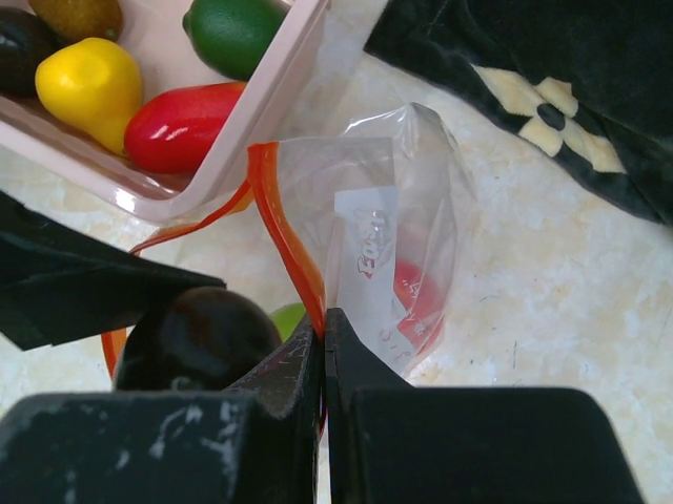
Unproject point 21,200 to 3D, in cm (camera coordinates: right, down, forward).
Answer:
(-28.1, -5.0, 36.4)

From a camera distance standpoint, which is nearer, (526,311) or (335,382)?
(335,382)

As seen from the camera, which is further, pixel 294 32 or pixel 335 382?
pixel 294 32

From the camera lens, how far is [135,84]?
1.073ft

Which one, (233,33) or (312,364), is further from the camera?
(233,33)

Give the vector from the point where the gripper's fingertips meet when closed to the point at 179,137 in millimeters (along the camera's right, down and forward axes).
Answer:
(-112, -108, 154)

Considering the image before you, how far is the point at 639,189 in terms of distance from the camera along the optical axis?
345 mm

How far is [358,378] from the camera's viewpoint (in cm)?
8.3

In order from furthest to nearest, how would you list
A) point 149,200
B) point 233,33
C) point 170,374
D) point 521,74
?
point 521,74
point 233,33
point 149,200
point 170,374

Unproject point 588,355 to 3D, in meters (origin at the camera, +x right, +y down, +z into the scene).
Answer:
(0.226, 0.090, 0.365)

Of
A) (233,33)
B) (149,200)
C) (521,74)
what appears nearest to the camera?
(149,200)

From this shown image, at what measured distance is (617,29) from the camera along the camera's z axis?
26.0cm

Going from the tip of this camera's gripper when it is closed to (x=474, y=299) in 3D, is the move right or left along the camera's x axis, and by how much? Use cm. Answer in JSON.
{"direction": "right", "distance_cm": 12.7}

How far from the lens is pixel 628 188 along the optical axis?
1.165 ft

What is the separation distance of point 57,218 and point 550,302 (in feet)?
1.465

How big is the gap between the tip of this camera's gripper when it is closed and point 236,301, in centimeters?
3.5

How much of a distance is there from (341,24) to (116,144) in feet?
0.725

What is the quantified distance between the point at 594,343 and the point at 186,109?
39.6cm

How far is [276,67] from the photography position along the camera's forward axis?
22.2cm

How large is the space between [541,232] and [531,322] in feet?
0.267

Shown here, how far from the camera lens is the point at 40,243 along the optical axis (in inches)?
4.65

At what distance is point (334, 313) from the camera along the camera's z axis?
0.438ft

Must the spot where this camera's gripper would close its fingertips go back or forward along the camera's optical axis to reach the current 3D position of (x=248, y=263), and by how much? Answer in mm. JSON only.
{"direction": "forward", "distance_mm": 215}

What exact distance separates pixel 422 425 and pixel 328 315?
0.099 metres

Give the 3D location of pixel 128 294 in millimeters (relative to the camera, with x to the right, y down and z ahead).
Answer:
(-76, 14, 150)

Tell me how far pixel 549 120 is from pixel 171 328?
35.5 cm

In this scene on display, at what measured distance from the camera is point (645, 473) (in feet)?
1.191
